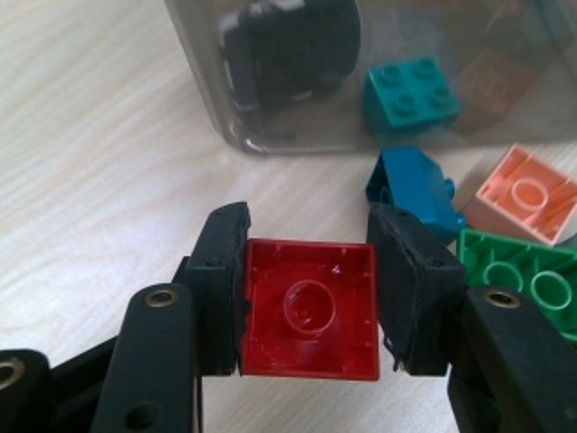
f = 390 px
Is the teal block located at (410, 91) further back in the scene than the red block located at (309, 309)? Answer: yep
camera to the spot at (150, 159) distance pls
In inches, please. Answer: 7.2 inches
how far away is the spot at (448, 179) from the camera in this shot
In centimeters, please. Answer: 16.7 centimeters
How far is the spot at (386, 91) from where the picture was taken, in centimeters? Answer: 13.7 centimeters
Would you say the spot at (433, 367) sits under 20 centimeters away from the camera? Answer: yep
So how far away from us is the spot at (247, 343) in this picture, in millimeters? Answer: 90 millimeters
